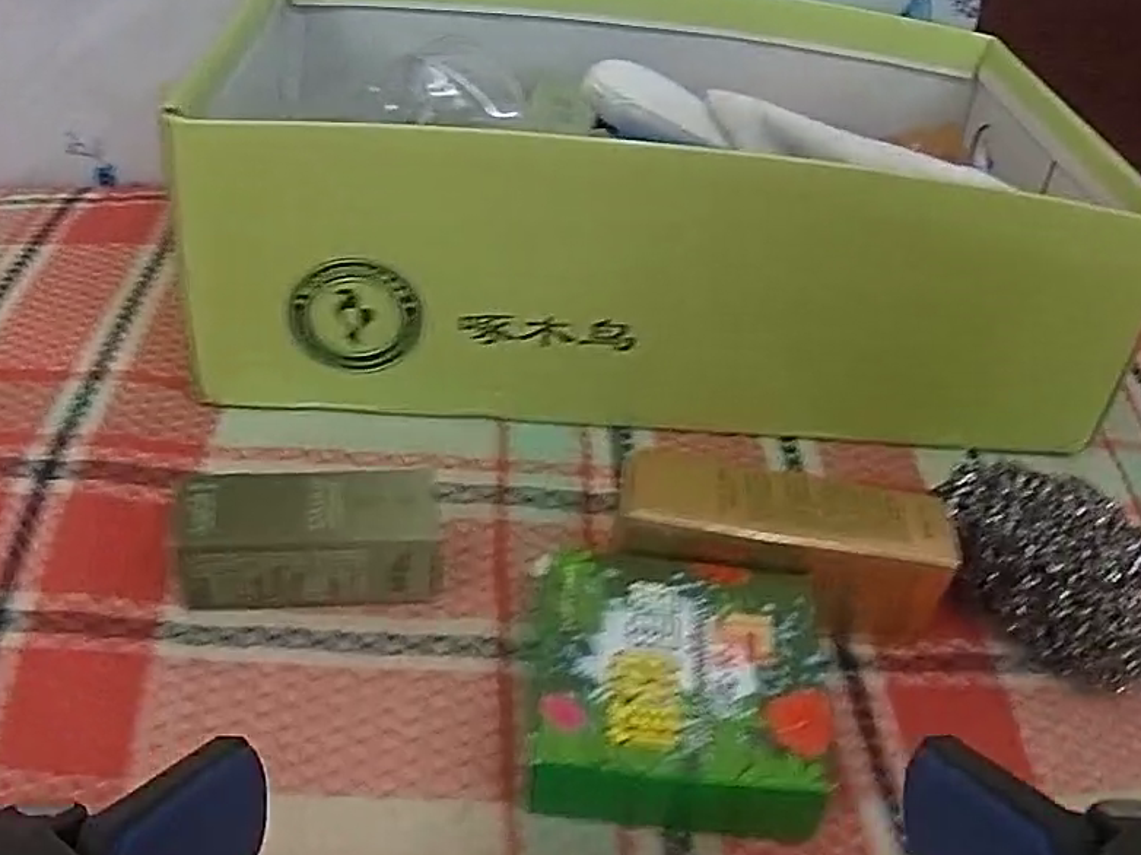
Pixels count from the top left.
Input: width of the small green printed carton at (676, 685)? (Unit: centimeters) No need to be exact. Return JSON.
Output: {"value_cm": 6}
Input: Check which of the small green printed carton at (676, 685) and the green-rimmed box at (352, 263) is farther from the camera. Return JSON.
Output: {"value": "green-rimmed box"}
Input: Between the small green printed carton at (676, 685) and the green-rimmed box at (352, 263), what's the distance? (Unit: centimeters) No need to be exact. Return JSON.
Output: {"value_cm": 13}
